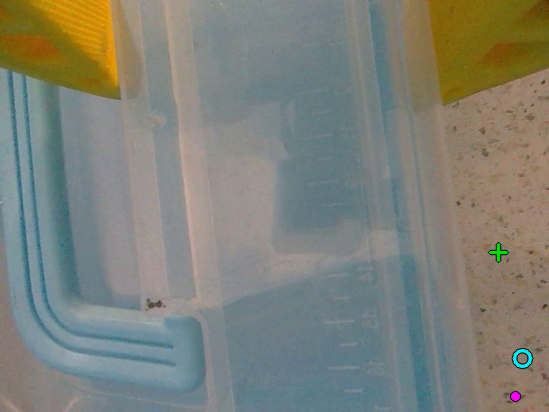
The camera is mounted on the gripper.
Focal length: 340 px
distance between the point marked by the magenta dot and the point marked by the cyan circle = 2.0 cm
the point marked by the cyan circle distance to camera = 17.1 cm
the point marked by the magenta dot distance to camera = 17.3 cm
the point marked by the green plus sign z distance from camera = 17.4 cm
